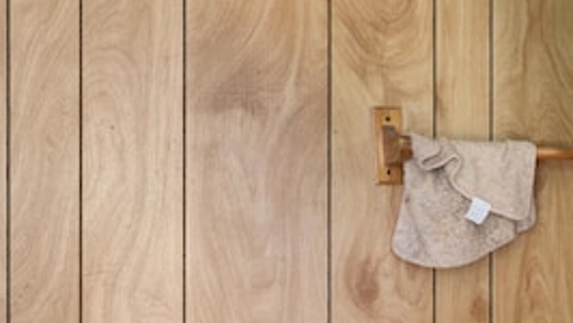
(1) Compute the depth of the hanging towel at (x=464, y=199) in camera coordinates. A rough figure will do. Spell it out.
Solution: forty-one inches
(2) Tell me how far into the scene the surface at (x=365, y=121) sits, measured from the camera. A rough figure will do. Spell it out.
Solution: forty-two inches
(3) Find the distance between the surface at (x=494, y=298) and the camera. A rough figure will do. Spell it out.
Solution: forty-three inches
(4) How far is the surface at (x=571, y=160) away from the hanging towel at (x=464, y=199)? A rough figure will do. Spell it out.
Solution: seven inches
